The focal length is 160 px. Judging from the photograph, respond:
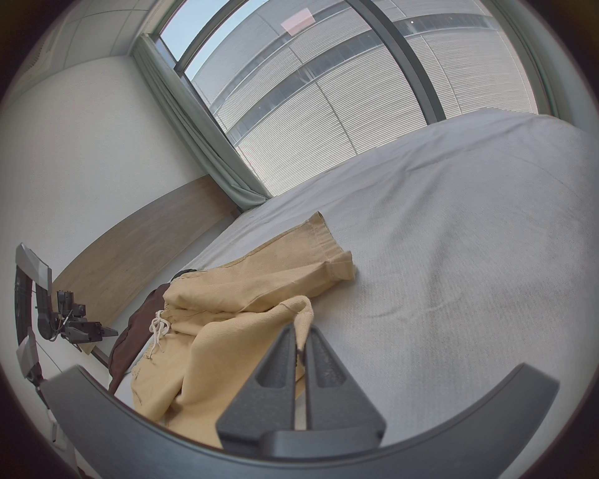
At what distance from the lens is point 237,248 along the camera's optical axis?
20.18 inches

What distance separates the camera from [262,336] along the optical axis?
0.309 ft

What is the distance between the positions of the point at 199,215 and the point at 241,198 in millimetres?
346

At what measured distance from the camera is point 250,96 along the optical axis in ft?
3.19

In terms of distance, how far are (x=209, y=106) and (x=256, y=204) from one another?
3.317 ft

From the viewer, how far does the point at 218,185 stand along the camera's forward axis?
4.211 ft

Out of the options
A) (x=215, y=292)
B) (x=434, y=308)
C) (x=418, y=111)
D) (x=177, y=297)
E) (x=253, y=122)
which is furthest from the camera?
(x=253, y=122)

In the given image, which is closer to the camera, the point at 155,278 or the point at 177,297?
the point at 177,297

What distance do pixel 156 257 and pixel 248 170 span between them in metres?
0.89

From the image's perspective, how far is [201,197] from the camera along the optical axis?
113.4 cm

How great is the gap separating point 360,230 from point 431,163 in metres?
0.24

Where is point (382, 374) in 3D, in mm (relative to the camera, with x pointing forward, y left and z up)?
(74, -50, -81)

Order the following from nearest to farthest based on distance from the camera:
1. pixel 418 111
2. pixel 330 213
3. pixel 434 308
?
pixel 434 308 < pixel 330 213 < pixel 418 111

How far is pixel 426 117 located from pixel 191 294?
1.32 meters

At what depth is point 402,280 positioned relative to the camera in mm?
120

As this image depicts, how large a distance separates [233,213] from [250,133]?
692 mm

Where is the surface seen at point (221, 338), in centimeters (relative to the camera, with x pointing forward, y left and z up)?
(9.2, 5.2, -6.5)

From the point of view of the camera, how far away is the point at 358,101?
80.0 centimetres

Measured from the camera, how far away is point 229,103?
3.425 feet

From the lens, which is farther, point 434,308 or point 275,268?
point 275,268

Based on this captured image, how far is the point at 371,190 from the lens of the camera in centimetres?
31.5

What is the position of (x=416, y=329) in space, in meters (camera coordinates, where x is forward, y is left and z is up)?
(0.083, -0.077, -0.058)
